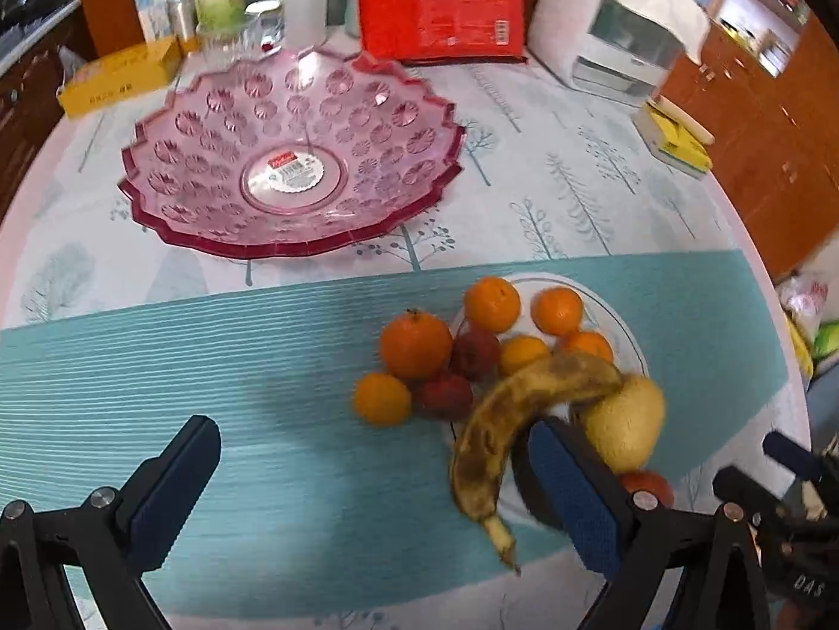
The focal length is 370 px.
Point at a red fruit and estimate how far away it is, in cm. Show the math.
Pixel: (444, 397)
Endpoints: (416, 391), (473, 400)
Apparent size = sqrt((473 - 416)^2 + (400 - 391)^2) = 58 px
True size: about 3.6 cm
Distance from the camera = focal length * true size / apparent size = 370 * 3.6 / 58 = 23.0 cm
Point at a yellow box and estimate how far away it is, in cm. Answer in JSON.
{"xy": [140, 68], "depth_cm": 34.4}
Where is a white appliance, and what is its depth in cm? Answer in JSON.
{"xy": [624, 63], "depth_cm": 38.5}
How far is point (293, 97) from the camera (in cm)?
32.9
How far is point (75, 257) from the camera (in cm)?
26.3
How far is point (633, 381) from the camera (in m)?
0.196
